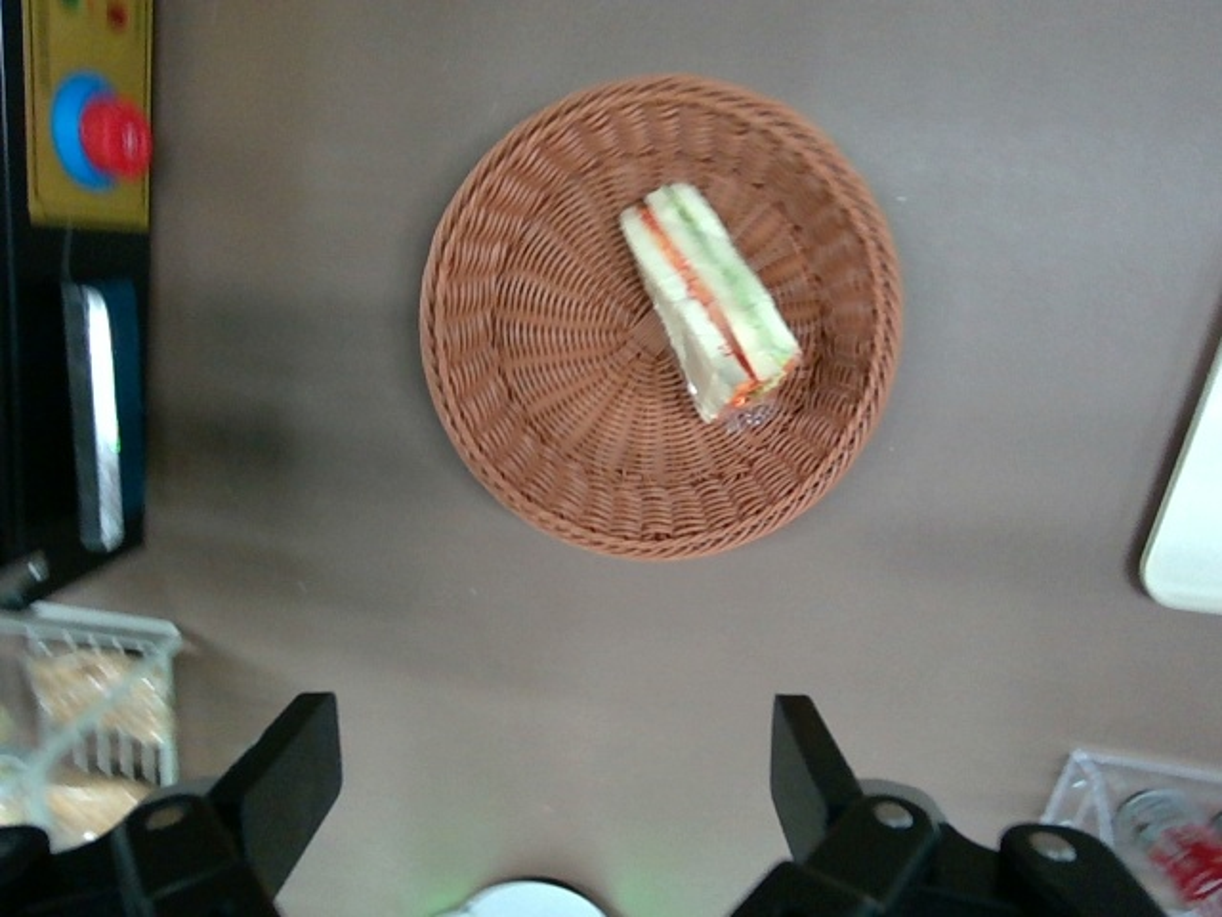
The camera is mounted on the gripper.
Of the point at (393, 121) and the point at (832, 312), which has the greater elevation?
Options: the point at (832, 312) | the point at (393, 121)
the point at (832, 312)
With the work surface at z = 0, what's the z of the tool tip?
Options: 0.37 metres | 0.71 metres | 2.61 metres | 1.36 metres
0.37 metres
